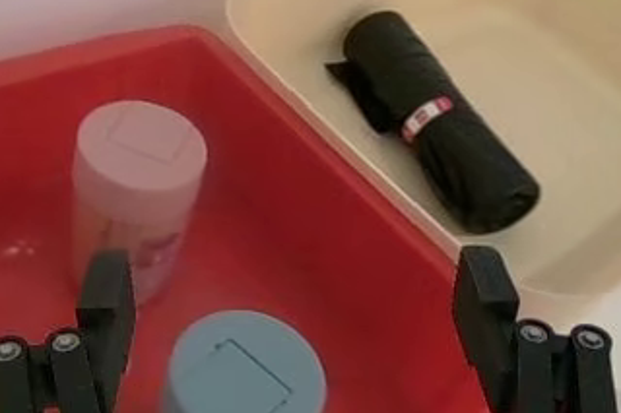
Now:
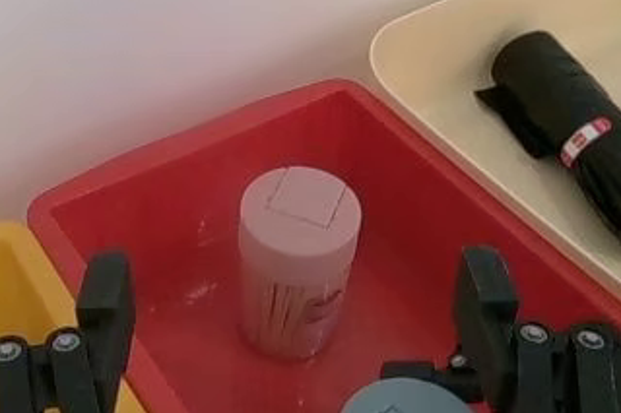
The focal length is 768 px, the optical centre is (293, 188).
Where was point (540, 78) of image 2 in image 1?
[388, 56]
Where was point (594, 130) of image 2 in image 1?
[436, 108]
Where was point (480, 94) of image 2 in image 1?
[330, 66]
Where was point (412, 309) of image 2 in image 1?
[249, 265]
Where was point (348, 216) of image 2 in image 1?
[193, 155]
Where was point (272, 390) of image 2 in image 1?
hidden
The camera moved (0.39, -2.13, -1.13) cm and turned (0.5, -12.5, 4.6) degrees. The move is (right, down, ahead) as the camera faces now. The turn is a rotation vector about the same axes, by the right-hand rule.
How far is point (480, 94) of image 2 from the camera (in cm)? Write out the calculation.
Match in image 1: (330, 66)
Lens distortion: small
With the camera's turn undone = (330, 66) rotated by (-0.5, 12.5, -4.6) degrees = (492, 59)
Shift in y = 59 - 94 = -35 px
Pixels from centre = 59 - 188 = -129 px
Depth = (focal length * move down - pixels from centre * move ahead) / shift = (768 * (-2.13) - (-129) * (-1.13)) / (-35) = (-1635.84 - 145.77) / (-35) = -1781.61 / (-35) = 50.9 cm
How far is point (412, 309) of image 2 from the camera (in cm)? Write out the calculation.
Match in image 1: (249, 265)
Lens distortion: small
With the camera's turn undone = (249, 265) rotated by (-0.5, 12.5, -4.6) degrees = (424, 269)
Shift in y = 269 - 309 = -40 px
Pixels from centre = 269 - 188 = 81 px
Depth = (focal length * move down - pixels from centre * move ahead) / shift = (768 * (-2.13) - 81 * (-1.13)) / (-40) = (-1635.84 - (-91.53)) / (-40) = -1544.31 / (-40) = 38.6 cm
